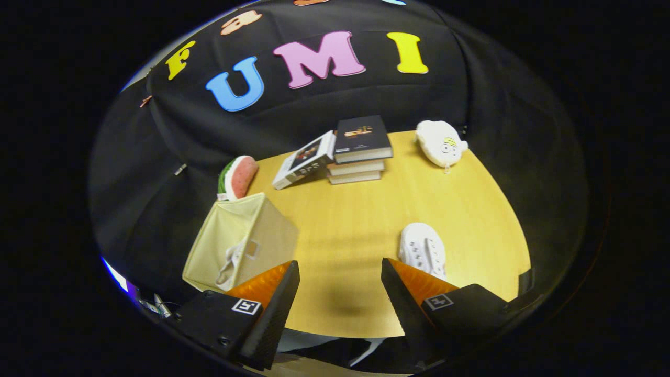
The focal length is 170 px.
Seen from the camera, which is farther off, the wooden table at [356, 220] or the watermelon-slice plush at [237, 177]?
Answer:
The watermelon-slice plush is farther.
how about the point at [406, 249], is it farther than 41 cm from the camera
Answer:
no
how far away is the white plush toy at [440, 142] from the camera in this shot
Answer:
I'd estimate 43.1 cm.
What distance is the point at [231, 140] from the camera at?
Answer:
Roughly 76.8 cm.
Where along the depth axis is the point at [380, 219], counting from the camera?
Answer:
The depth is 42.2 cm.
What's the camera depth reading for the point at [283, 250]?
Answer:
36.9 cm, roughly.
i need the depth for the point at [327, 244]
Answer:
The point at [327, 244] sits about 41.1 cm away.
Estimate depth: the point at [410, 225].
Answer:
Depth: 35.0 cm.
